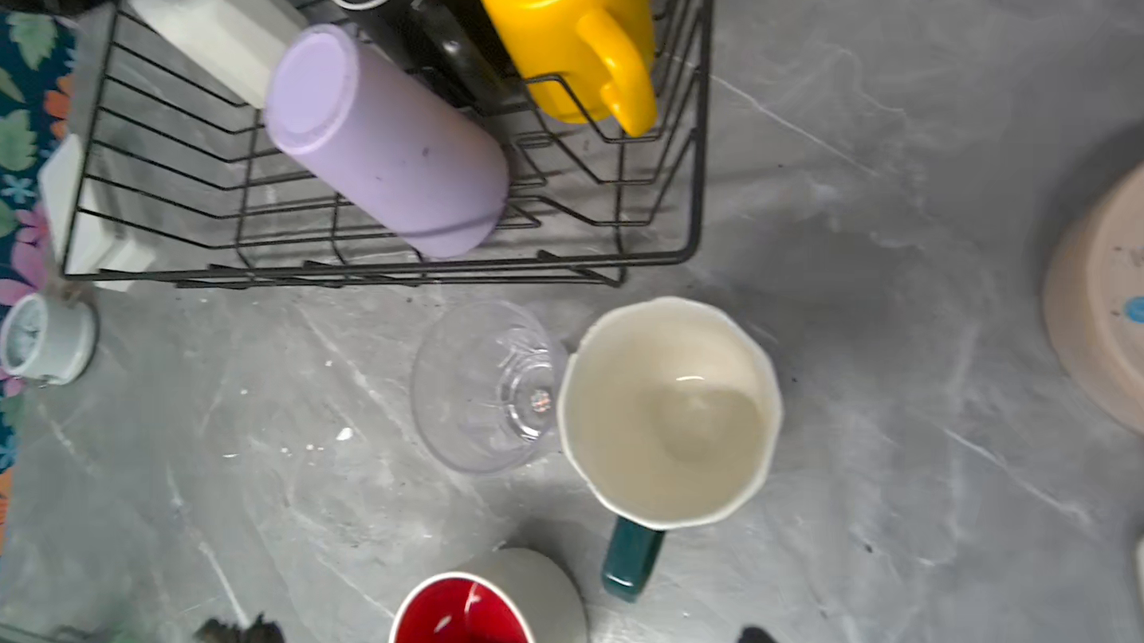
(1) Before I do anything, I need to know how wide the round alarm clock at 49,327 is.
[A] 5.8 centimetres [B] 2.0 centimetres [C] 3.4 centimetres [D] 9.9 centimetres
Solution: D
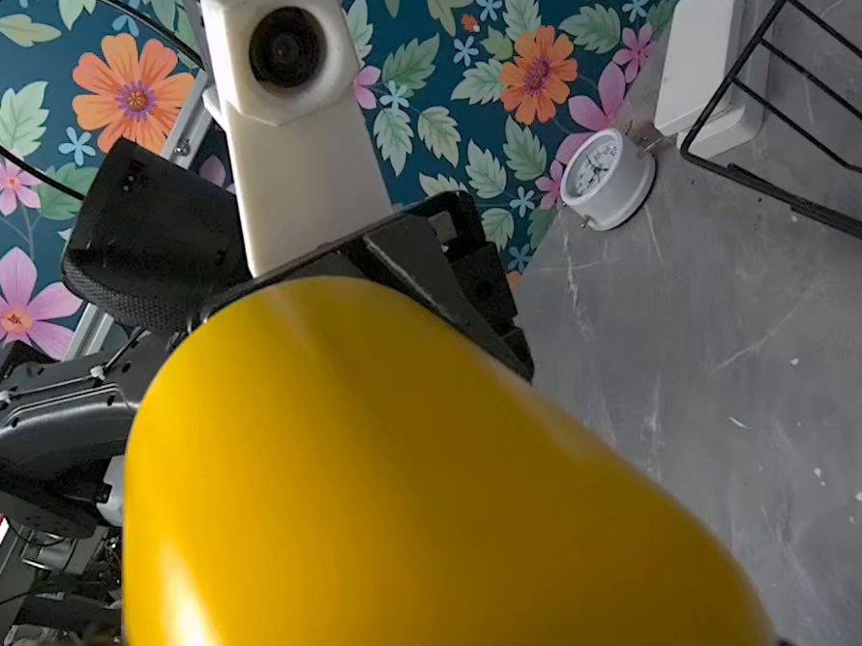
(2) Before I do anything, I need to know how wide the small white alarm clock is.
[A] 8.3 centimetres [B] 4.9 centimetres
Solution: A
